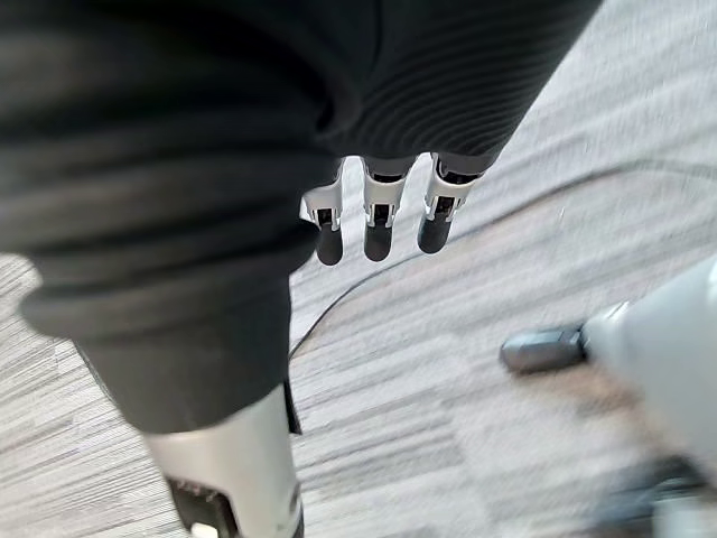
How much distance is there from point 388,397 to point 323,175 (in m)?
0.57

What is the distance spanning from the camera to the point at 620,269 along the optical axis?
49.6 cm

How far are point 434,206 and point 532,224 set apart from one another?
1.510 ft

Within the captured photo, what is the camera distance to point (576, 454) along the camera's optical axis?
1.613 feet

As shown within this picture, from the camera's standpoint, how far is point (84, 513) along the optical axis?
80.8 centimetres

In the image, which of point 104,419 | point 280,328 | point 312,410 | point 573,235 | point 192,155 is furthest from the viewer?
point 104,419

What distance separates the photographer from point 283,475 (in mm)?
72

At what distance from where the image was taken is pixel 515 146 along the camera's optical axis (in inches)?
21.88

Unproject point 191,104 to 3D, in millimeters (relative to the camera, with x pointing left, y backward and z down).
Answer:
(20, -43, -23)

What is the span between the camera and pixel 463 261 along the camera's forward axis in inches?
22.32

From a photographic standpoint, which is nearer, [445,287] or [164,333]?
[164,333]

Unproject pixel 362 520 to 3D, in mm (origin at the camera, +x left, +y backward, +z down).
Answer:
(-21, -582, 404)

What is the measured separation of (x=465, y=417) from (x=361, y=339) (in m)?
0.21

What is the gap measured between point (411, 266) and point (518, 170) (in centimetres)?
22.9

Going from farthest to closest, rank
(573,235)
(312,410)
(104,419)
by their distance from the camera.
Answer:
(104,419)
(312,410)
(573,235)

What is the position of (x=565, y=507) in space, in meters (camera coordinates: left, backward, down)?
(-0.311, -0.489, 0.323)

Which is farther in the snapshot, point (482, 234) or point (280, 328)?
point (482, 234)

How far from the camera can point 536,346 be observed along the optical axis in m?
0.51

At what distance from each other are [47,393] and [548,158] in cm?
126.1

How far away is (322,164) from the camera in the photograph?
0.07 meters

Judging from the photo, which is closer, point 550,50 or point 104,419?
point 550,50

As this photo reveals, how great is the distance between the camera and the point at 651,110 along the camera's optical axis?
0.50 metres

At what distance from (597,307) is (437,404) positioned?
0.923 feet
